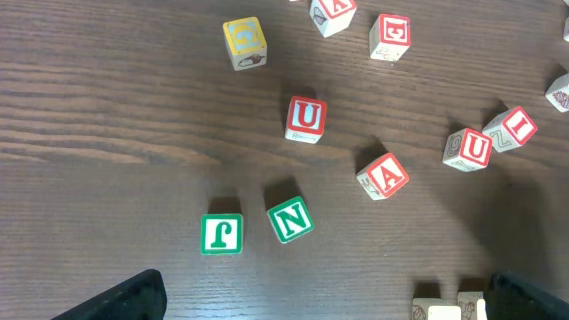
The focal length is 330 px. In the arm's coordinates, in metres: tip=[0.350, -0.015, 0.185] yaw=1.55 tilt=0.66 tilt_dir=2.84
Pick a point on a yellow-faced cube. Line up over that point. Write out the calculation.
Yellow-faced cube: at (245, 40)
Going straight down, the gripper lands at: (274, 252)
Error right in the image ≈ -0.032 m
Error up in the image ≈ 0.174 m
Image right, in the arm's axes = (cos(yaw), sin(yaw)) = (cos(1.55), sin(1.55)) = (0.021, 1.000)
Image up, in the arm's axes = (-sin(yaw), cos(yaw)) = (-1.000, 0.021)
Move = error right * image right + error up * image up = -0.032 * (0.021, 1.000) + 0.174 * (-1.000, 0.021) = (-0.175, -0.028) m
Goal = tip + move = (0.350, -0.015) + (-0.175, -0.028) = (0.175, -0.043) m
Length of the move = sqrt((-0.175)^2 + (-0.028)^2) = 0.177 m
Lined up before the move (within 0.02 m)? 0.177 >= 0.02, so no
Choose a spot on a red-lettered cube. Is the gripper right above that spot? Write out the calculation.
Red-lettered cube: at (383, 177)
Going straight down, the gripper lands at: (274, 252)
Error right in the image ≈ 0.088 m
Error up in the image ≈ 0.064 m
Image right, in the arm's axes = (cos(yaw), sin(yaw)) = (cos(1.55), sin(1.55)) = (0.021, 1.000)
Image up, in the arm's axes = (-sin(yaw), cos(yaw)) = (-1.000, 0.021)
Move = error right * image right + error up * image up = 0.088 * (0.021, 1.000) + 0.064 * (-1.000, 0.021) = (-0.062, 0.089) m
Goal = tip + move = (0.350, -0.015) + (-0.062, 0.089) = (0.288, 0.074) m
Length of the move = sqrt((-0.062)^2 + 0.089^2) = 0.108 m
Lined up (within 0.02 m)? 0.108 >= 0.02, so no
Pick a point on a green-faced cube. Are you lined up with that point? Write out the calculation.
Green-faced cube: at (221, 224)
Going straight down, the gripper lands at: (274, 252)
Error right in the image ≈ -0.042 m
Error up in the image ≈ 0.023 m
Image right, in the arm's axes = (cos(yaw), sin(yaw)) = (cos(1.55), sin(1.55)) = (0.021, 1.000)
Image up, in the arm's axes = (-sin(yaw), cos(yaw)) = (-1.000, 0.021)
Move = error right * image right + error up * image up = -0.042 * (0.021, 1.000) + 0.023 * (-1.000, 0.021) = (-0.024, -0.042) m
Goal = tip + move = (0.350, -0.015) + (-0.024, -0.042) = (0.326, -0.057) m
Length of the move = sqrt((-0.024)^2 + (-0.042)^2) = 0.048 m
Lined up (within 0.02 m)? 0.048 >= 0.02, so no
